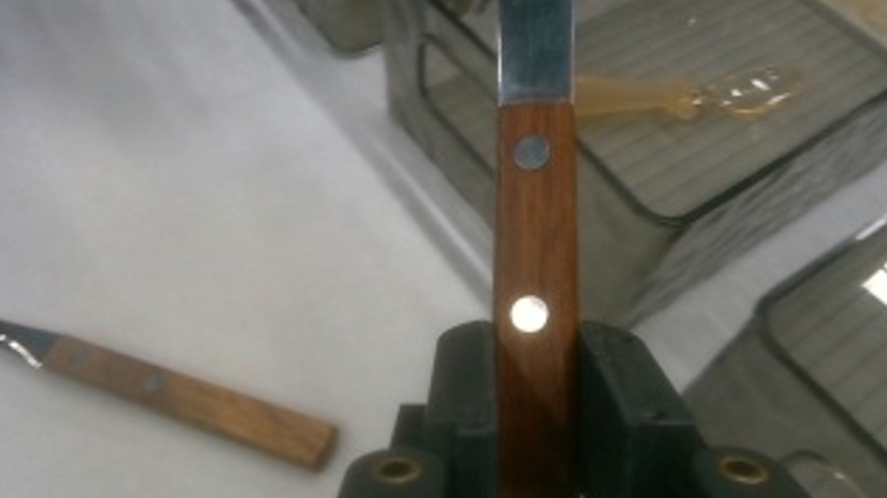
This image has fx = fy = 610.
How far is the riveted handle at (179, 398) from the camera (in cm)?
21.0
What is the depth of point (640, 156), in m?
0.276
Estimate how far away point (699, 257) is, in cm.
21.0
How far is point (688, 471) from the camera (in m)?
0.068
